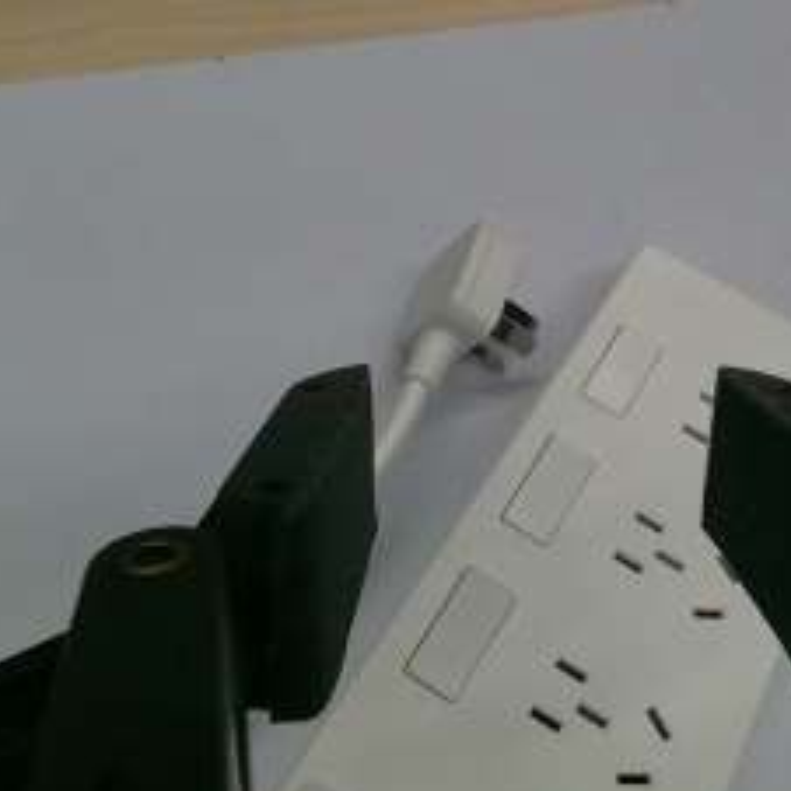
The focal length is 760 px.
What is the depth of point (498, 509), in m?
0.19
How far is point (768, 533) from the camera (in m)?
0.10
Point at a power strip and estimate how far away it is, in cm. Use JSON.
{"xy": [586, 614], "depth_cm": 18.5}
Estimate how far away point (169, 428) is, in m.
0.22
